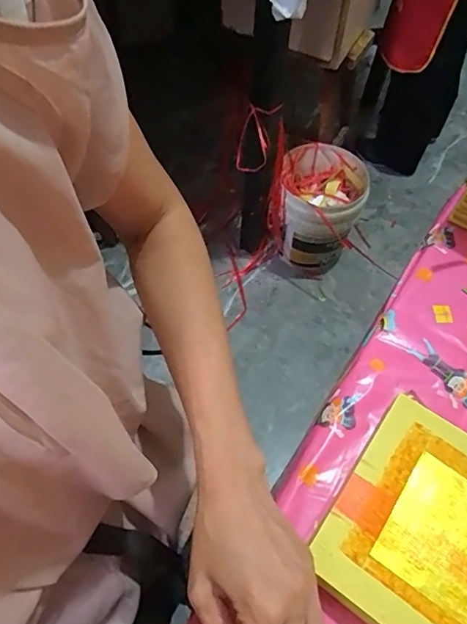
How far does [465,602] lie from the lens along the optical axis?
0.333 meters

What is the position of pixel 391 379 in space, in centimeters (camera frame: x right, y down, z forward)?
(14.6, 6.3, 44.8)

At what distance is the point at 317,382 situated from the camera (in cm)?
126.2

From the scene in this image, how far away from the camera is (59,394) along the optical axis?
23.8 cm

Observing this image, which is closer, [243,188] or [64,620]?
[64,620]

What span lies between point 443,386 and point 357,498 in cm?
14.6

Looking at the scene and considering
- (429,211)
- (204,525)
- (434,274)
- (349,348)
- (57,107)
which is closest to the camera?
(57,107)

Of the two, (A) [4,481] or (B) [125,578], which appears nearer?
(A) [4,481]

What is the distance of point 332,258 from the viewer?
1.442m

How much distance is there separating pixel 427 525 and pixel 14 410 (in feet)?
0.978

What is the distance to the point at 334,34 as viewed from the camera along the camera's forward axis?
1129 mm

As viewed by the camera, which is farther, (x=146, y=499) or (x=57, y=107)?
(x=146, y=499)

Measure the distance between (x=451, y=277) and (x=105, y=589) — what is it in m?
0.437

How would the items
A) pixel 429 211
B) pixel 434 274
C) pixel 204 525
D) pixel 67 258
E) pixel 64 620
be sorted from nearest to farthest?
1. pixel 67 258
2. pixel 204 525
3. pixel 64 620
4. pixel 434 274
5. pixel 429 211

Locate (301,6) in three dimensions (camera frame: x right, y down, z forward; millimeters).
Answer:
(123, -546, 872)

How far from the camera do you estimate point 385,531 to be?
14.07 inches

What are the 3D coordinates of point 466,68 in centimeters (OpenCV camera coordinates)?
(95.6, -99.6, 196.8)

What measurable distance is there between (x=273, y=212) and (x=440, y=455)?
1.017 m

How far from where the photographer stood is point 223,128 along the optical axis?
1.293m

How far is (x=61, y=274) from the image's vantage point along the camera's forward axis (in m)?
0.285

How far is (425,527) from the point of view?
1.169 ft

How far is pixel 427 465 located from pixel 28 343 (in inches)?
12.22

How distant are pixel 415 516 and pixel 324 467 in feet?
0.255
